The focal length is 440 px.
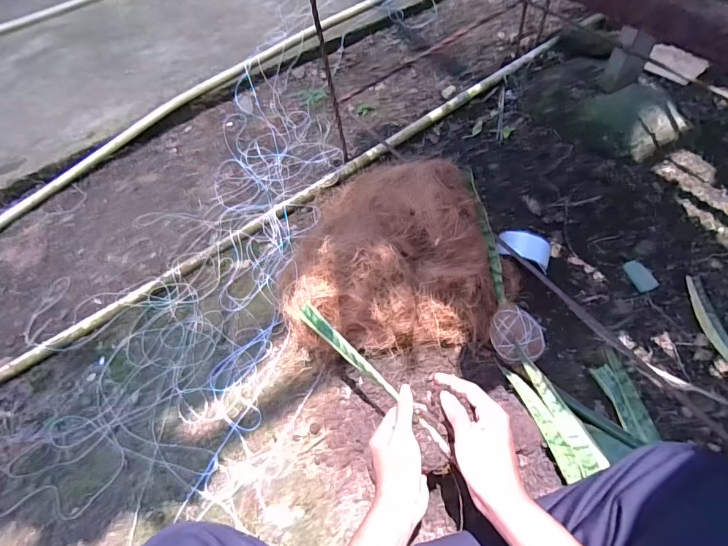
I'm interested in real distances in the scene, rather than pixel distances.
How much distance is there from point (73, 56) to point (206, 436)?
106.2cm

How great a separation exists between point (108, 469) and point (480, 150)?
2.736 ft

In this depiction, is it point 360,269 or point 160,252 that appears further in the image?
point 160,252

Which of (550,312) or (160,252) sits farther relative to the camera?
(160,252)

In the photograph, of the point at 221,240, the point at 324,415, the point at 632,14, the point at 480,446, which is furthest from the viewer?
the point at 221,240

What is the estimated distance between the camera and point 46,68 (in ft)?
3.712

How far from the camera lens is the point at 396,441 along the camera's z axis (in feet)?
1.470

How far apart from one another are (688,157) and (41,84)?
144.5cm

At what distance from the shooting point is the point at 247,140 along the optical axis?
0.973m

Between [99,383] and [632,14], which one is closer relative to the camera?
[632,14]

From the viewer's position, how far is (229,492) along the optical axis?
1.950 feet

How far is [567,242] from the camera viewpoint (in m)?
0.750

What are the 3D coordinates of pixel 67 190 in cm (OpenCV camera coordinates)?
(-60.6, -16.9, 92.9)

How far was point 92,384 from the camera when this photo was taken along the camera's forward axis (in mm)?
703

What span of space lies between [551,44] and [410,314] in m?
0.822

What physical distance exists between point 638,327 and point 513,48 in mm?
747

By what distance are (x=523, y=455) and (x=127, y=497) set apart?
52.5cm

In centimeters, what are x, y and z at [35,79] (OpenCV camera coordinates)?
(-80.4, -47.5, 111.4)

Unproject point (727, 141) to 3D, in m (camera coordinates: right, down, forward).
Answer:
(0.723, -0.261, 0.837)

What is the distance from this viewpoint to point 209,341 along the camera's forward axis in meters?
0.712

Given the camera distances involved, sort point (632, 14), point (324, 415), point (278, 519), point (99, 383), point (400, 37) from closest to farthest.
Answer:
point (632, 14) < point (278, 519) < point (324, 415) < point (99, 383) < point (400, 37)

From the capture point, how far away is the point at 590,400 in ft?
1.983

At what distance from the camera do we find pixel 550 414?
579 millimetres
